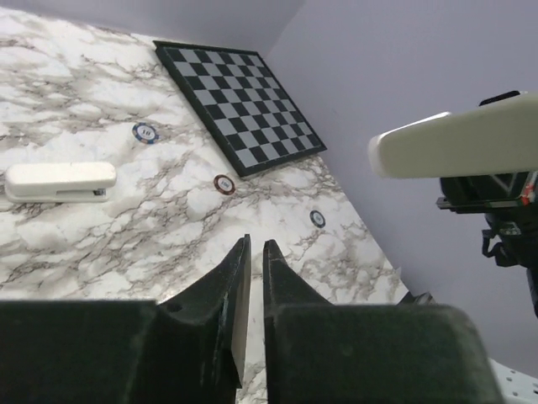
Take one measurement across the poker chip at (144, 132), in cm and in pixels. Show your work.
Real span ~ 4.1 cm
Opposite edges: (133, 127), (158, 140)
Span in pixels = sqrt((158 - 133)**2 + (140 - 127)**2) = 28 px
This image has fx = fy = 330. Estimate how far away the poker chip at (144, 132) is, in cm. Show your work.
Depth = focal length * real span / span in pixels = 330 * 4.1 / 28 = 48.3 cm
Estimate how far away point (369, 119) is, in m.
0.77
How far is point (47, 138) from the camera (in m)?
0.41
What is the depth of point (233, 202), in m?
0.55
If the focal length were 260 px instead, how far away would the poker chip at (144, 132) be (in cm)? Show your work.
Depth = focal length * real span / span in pixels = 260 * 4.1 / 28 = 38.1 cm
